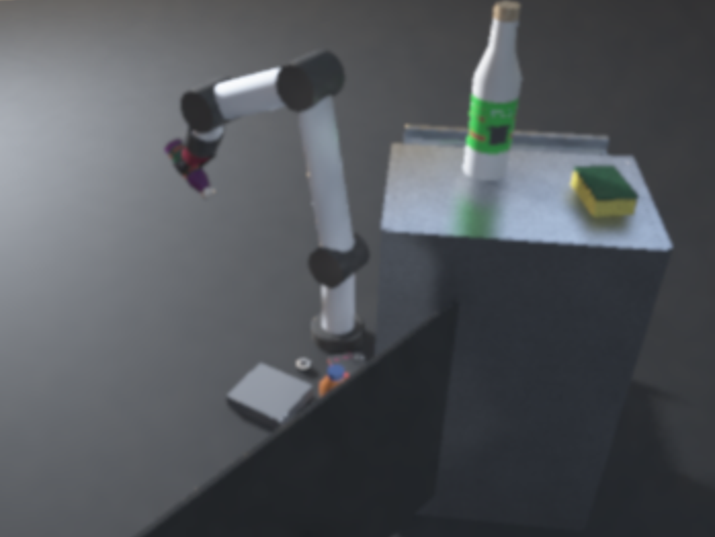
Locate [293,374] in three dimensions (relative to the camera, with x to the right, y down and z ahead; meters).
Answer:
(-0.127, 0.212, 1.549)

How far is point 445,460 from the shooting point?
1.200m

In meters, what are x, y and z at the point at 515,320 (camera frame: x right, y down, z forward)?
(0.208, 0.070, 1.036)

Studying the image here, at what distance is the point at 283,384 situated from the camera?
4.874 ft

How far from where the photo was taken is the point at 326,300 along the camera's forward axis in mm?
1564

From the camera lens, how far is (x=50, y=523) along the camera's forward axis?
1240mm

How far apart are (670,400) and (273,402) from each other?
0.766m

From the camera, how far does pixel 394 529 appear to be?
3.698ft

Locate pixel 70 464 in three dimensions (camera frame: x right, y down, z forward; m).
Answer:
(-0.502, 0.344, 1.342)

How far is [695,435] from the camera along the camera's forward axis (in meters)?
1.445

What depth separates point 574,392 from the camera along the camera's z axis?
109.8 cm

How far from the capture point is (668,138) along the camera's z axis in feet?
8.207

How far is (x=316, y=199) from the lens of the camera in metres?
1.448
